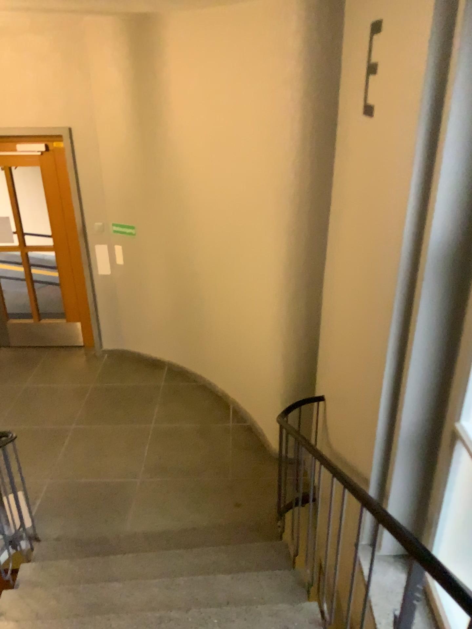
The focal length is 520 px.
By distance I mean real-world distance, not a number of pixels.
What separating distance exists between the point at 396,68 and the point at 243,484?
3.16 meters

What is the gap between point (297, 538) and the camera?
2.97 metres

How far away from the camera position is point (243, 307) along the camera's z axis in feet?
14.4

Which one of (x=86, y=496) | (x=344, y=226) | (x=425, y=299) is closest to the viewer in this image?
(x=425, y=299)

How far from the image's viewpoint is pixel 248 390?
15.3 feet

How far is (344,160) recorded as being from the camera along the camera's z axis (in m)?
2.81

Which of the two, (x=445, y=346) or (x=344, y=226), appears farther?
(x=344, y=226)

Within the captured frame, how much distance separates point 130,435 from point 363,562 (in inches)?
105

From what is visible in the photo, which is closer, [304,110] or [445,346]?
[445,346]

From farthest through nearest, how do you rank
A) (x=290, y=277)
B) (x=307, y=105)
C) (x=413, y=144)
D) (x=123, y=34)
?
(x=123, y=34) → (x=290, y=277) → (x=307, y=105) → (x=413, y=144)

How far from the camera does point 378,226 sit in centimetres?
225

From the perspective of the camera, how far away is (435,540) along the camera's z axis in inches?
90.2

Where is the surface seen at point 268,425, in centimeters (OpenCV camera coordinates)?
(28, 98, 434)

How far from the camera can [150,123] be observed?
15.2ft

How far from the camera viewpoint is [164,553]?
321 centimetres

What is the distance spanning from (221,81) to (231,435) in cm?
293

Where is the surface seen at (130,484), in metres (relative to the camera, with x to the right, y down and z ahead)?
(-0.82, 1.39, 4.09)

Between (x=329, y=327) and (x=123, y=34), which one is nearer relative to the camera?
(x=329, y=327)

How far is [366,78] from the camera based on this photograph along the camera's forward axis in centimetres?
236

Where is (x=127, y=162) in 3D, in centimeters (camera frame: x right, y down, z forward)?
(-102, -139, 495)

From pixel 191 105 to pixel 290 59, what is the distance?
4.43 ft

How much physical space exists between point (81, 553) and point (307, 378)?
1923mm

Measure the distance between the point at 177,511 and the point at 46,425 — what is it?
166 cm
